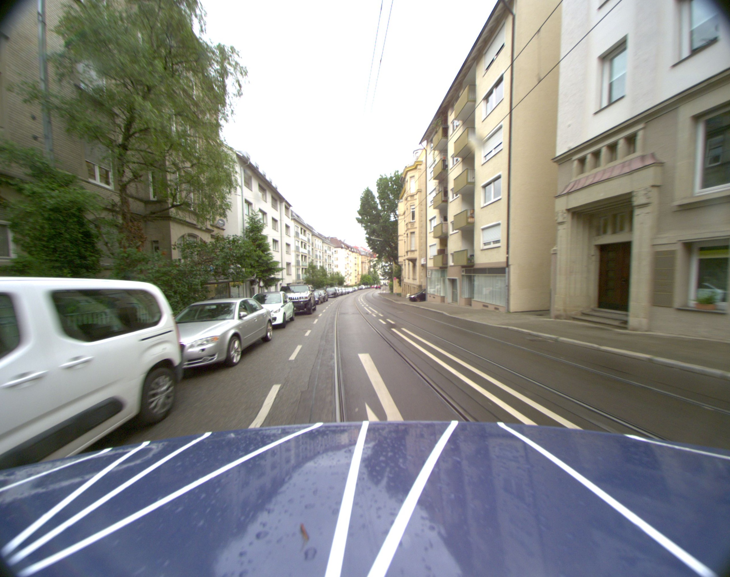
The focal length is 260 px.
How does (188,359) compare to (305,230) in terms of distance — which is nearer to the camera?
(188,359)

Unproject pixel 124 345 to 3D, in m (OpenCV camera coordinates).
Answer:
(-2.71, 0.65, 2.97)

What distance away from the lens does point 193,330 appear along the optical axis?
5579mm

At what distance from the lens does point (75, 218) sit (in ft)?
26.8

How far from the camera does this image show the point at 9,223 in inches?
312

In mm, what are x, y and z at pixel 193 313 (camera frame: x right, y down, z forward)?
(-4457, 660, 6848)

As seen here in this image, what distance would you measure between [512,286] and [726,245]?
758 centimetres

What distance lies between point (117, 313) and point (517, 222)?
1537cm

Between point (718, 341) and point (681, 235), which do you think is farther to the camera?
point (681, 235)

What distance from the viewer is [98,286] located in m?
9.26

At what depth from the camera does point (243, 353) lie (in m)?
6.08

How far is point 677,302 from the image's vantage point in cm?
687

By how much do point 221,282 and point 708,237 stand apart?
19786 millimetres

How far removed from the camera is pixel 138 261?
9.10m

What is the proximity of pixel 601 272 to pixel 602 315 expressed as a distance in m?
1.60

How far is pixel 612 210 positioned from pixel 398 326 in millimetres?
8432

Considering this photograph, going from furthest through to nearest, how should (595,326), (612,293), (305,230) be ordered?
(305,230) > (612,293) > (595,326)

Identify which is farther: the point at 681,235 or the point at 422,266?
the point at 422,266

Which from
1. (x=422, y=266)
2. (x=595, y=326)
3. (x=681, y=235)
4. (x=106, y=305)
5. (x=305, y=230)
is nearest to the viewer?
(x=106, y=305)

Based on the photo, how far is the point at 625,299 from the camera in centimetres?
904

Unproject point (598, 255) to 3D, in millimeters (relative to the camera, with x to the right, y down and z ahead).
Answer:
(8646, -1201, 9683)

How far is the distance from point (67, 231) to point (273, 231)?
25853 millimetres

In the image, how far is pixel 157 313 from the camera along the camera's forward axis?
3.63 metres
